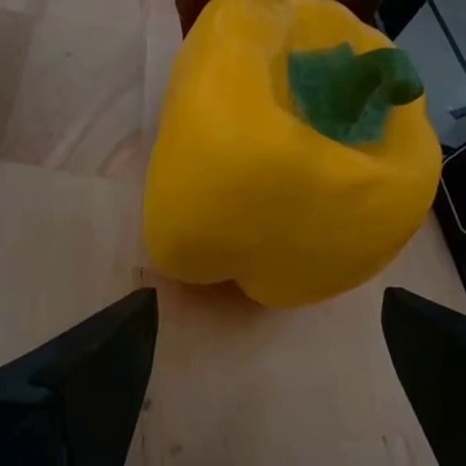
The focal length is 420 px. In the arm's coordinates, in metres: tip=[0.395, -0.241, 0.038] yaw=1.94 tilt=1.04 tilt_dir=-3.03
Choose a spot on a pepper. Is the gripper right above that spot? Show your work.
Pepper: at (286, 155)
Spot straight below the gripper: (229, 352)
Gap right in the image ≈ -0.014 m, after correcting for the viewing angle (in raw pixels, the point is right of the landing spot)
Gap up in the image ≈ 0.016 m
Image right, in the arm's axes = (cos(yaw), sin(yaw)) = (cos(1.94), sin(1.94)) = (-0.361, 0.933)
Image up, in the arm's axes = (-sin(yaw), cos(yaw)) = (-0.933, -0.361)
Move = gap right × image right + gap up × image up = -0.014 × (-0.361, 0.933) + 0.016 × (-0.933, -0.361) = (-0.010, -0.019) m
New position = tip + move = (0.395, -0.241) + (-0.010, -0.019) = (0.385, -0.260) m
Distance to move = √((-0.010)² + (-0.019)²) = 0.021 m
Lined up (within 0.02 m)? 0.021 ≥ 0.02, so no
